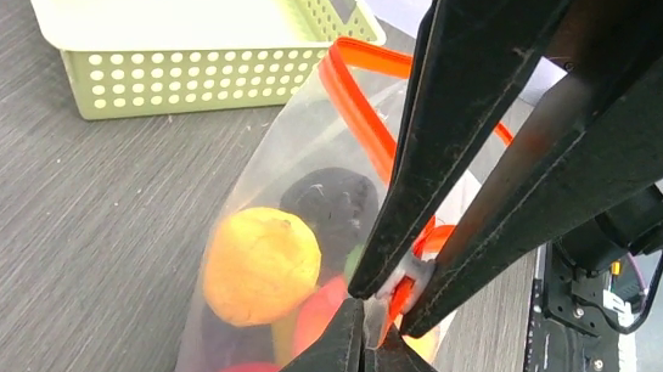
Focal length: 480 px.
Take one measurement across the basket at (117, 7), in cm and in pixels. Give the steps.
Actual size ≈ 28.9 cm
Opposite edges: (48, 40), (383, 40)
Size in the image = 383 - 48 = 335 px
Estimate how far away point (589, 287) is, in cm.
51.7
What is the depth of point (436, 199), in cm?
9.2
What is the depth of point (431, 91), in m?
0.078
